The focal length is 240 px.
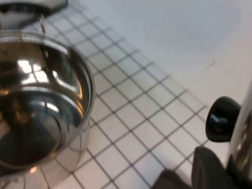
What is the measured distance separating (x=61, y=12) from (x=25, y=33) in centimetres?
26.9

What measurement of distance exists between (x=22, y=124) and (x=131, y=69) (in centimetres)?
23.8

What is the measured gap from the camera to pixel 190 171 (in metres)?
0.394

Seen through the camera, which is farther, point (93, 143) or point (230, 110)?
point (93, 143)

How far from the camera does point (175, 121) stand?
17.60 inches

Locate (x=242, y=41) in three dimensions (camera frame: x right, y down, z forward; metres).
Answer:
(0.168, -0.083, 0.344)

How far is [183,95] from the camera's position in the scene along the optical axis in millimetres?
483

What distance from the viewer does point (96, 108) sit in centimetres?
44.6

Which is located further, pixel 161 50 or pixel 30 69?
pixel 161 50

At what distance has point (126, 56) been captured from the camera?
531mm

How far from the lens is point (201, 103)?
475mm

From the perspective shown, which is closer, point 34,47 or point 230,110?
point 230,110

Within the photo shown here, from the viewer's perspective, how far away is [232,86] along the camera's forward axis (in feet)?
1.327

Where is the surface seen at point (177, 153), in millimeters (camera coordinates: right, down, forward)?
(90, 92, 412)

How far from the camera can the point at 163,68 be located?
51.4 centimetres

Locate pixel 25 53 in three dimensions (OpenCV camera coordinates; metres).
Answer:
(-0.160, -0.075, 0.386)

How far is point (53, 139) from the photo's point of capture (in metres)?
0.402

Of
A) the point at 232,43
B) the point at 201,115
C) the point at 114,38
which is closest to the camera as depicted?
the point at 232,43

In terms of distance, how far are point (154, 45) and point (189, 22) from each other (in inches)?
4.43

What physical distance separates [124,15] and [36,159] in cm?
33.5

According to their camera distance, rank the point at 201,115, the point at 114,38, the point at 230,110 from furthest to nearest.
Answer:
1. the point at 114,38
2. the point at 201,115
3. the point at 230,110

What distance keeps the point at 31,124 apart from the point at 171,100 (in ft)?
0.867

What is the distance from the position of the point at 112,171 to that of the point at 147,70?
231 millimetres
